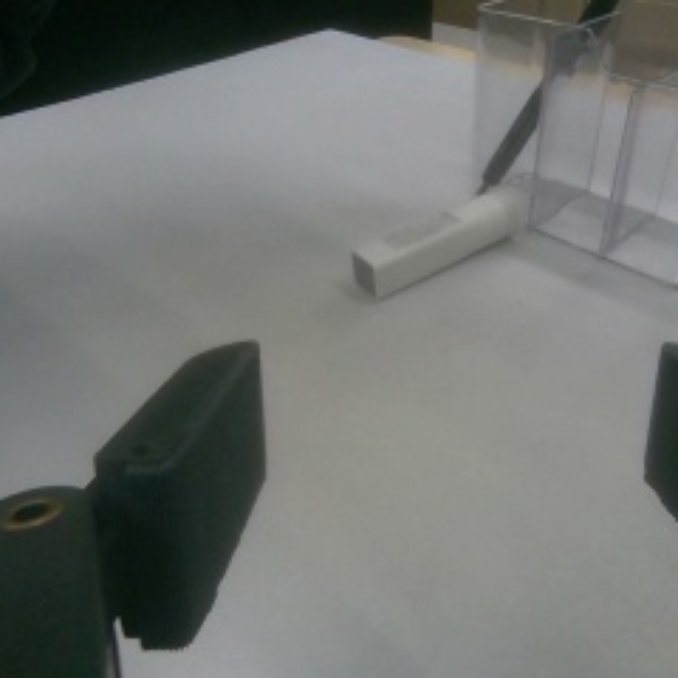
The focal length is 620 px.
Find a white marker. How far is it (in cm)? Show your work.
Position in the image: (399, 261)
Edges: (432, 220), (451, 261)
Apparent size = sqrt((451 - 432)^2 + (261 - 220)^2) = 45 px
True size: about 2.1 cm
Distance = focal length * true size / apparent size = 620 * 2.1 / 45 = 28.9 cm
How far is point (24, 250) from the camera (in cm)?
31.7
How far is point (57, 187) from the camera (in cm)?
37.1
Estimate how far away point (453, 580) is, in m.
0.175
